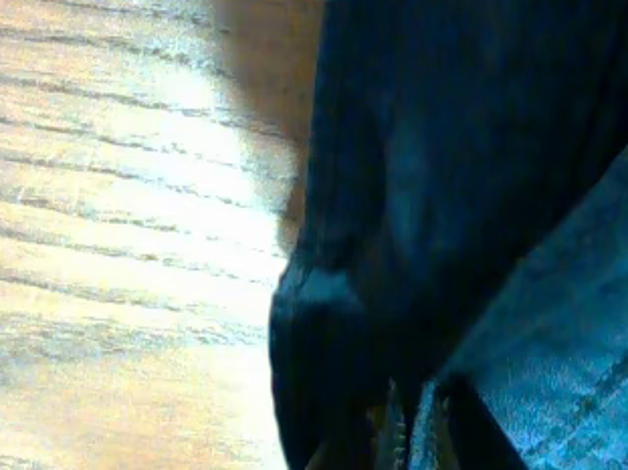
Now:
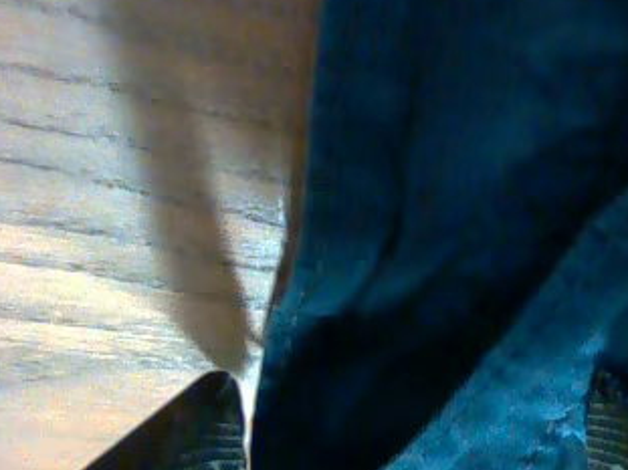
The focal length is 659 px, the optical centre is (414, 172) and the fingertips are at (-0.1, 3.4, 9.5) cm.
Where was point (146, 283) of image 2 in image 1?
[207, 271]
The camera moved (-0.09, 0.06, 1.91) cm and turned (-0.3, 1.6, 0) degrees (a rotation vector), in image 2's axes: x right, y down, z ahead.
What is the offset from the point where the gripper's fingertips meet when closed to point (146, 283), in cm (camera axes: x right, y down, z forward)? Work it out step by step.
Same point in image 1: (207, 271)
Lens distortion: small
With the camera's turn undone = (207, 271) rotated by (0.3, -1.6, 0) degrees = (187, 268)
Shift in x = 187 - 146 = 41 px
Pixels from centre = 187 - 414 = -227 px
Depth = (focal length × move right - pixels from centre × move ahead) / shift = (659 × (-0.09) - (-227) × 1.91) / 41 = (-59.31 - (-433.57)) / 41 = 374.26 / 41 = 9.1 cm
Right of the camera = (x - centre x) × depth / focal length = (146 - 414) × 9.1 / 659 = -3.7 cm
Down from the camera = (y - centre y) × depth / focal length = (283 - 172) × 9.1 / 659 = 1.5 cm
From the fingertips = (right, down, depth) - fingertips = (-3.7, 1.5, 9.1) - (-0.1, 3.4, 9.5) = (-3.6, -1.9, -0.4) cm
Is that point where the fingertips would close? maybe
